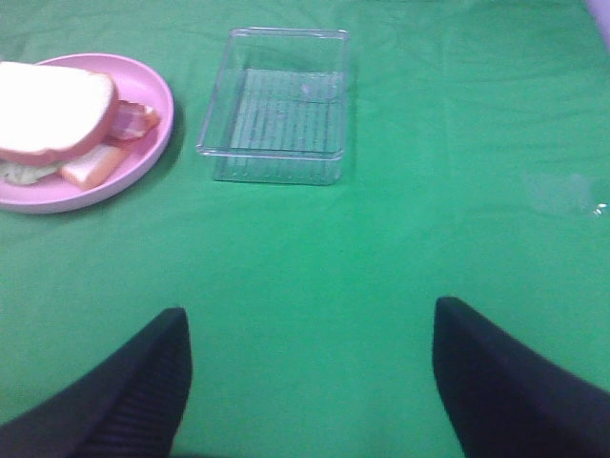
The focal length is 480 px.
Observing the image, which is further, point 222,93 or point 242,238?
point 222,93

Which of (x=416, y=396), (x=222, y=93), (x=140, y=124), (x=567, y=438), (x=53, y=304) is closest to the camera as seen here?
(x=567, y=438)

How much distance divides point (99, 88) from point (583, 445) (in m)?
0.49

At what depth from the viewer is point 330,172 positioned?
0.46m

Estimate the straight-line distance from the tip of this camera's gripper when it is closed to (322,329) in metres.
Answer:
0.26

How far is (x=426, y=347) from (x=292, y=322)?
0.340 ft

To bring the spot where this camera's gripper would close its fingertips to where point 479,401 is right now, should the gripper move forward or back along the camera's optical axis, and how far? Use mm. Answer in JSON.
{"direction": "back", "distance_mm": 25}

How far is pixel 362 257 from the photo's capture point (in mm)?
408

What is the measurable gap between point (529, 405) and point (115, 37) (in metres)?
0.64

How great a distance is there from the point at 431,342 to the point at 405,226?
0.11 meters

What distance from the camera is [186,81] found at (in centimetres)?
54.9

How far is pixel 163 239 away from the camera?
41.9 centimetres

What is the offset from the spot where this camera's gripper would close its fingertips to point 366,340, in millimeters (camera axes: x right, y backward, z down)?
(46, -243, 66)

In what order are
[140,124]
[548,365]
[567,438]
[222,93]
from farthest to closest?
[222,93] > [140,124] > [548,365] > [567,438]

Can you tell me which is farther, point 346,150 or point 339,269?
point 346,150

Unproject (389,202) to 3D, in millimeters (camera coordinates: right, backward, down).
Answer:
(78, -443, -9)

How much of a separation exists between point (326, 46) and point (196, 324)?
382 mm

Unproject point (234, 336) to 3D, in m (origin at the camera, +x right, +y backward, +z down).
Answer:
(-0.054, -0.365, 0.095)

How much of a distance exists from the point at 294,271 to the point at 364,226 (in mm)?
77

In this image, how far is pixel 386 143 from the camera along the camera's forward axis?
490 millimetres

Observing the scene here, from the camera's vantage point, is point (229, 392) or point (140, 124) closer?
point (229, 392)

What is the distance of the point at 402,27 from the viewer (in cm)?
61.7

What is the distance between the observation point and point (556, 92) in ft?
1.77

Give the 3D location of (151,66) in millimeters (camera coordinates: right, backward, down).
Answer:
(-182, -566, -172)

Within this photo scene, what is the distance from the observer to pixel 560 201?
44.5 centimetres

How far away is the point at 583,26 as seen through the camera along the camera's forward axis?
24.30 inches

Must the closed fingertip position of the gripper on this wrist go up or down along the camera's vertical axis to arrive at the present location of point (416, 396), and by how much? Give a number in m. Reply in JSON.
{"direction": "down", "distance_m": 0.099}
